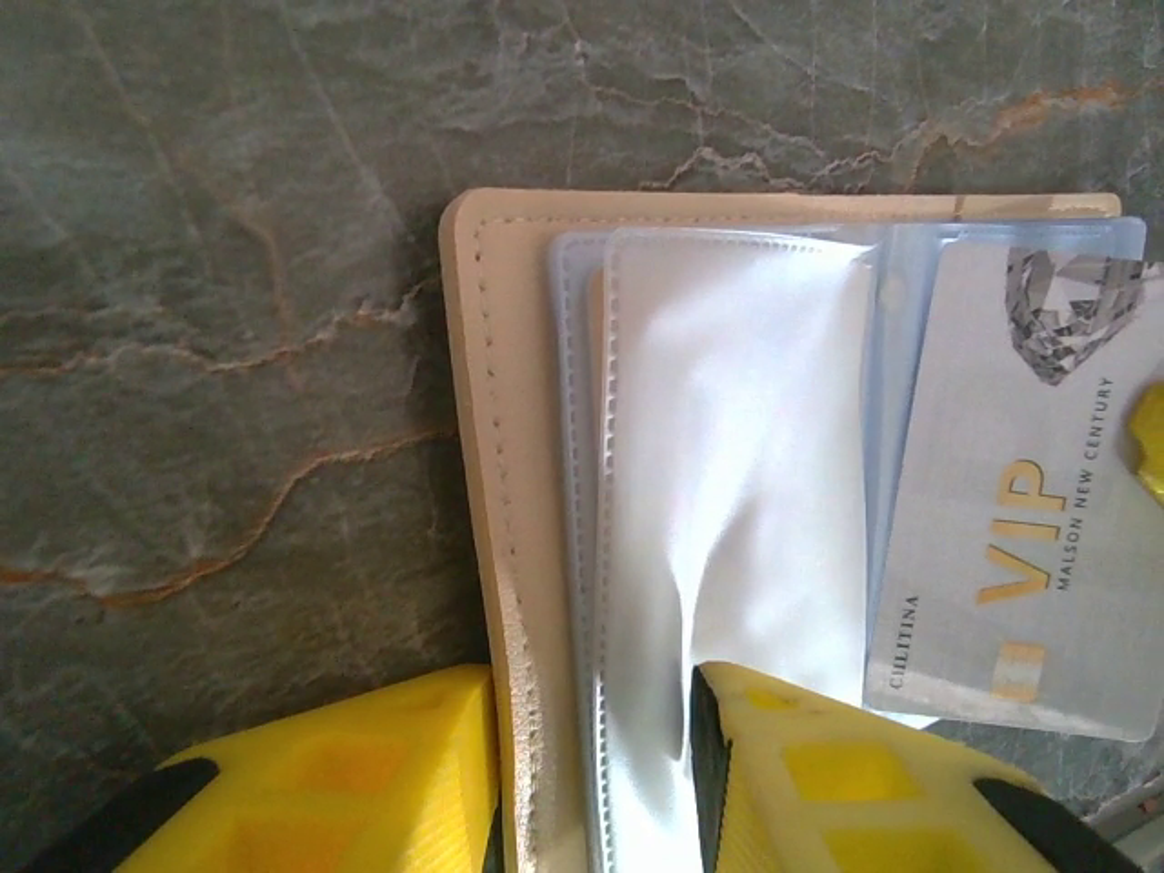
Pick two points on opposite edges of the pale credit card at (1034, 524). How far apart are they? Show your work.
True size ≈ 8.3 cm
Opposite edges: (1010, 724), (1068, 253)
Size in the image = √((1068 - 1010)² + (724 - 253)²) = 475 px
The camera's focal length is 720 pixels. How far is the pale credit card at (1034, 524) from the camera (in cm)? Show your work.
Depth = focal length × true size / size in the image = 720 × 8.3 / 475 = 12.6 cm
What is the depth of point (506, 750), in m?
0.092
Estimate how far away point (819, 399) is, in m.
0.110
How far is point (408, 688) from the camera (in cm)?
8.4
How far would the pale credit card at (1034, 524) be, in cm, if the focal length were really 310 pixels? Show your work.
Depth = focal length × true size / size in the image = 310 × 8.3 / 475 = 5.4 cm
